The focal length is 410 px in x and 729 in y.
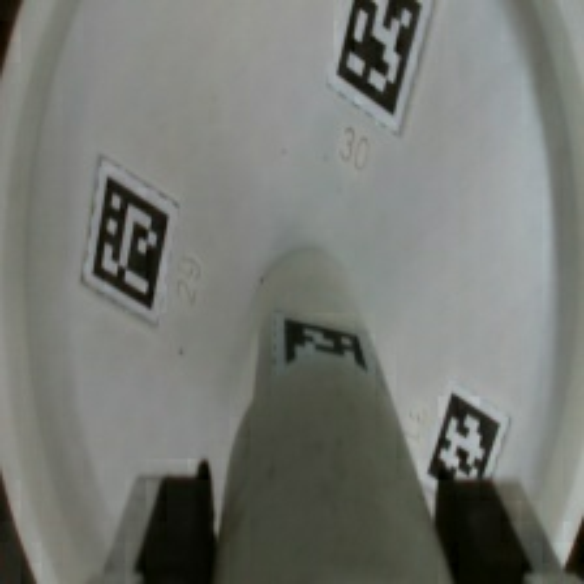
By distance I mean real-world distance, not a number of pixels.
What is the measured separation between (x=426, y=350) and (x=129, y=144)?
10.8 cm

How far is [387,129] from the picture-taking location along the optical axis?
0.135m

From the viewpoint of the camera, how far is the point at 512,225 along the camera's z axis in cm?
14.2

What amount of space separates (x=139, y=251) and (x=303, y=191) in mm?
56

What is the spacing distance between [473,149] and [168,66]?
100 millimetres

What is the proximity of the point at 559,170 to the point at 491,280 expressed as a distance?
2.9 cm

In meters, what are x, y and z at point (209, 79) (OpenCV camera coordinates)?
(-0.027, -0.037, 0.129)

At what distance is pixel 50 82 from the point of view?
121mm

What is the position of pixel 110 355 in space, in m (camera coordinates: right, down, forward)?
(-0.064, 0.013, 0.143)

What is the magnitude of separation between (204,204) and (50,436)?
0.230ft

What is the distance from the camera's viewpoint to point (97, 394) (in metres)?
0.145

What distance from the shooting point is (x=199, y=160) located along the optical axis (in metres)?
0.134

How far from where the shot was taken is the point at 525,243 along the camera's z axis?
143 millimetres

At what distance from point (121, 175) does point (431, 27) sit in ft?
0.335

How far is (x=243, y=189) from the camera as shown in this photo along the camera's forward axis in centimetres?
13.6

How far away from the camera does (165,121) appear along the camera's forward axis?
0.430 feet

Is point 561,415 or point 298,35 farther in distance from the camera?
point 561,415

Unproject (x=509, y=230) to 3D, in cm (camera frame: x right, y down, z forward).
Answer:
(7.3, -1.1, 14.2)

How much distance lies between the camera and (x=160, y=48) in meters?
0.127
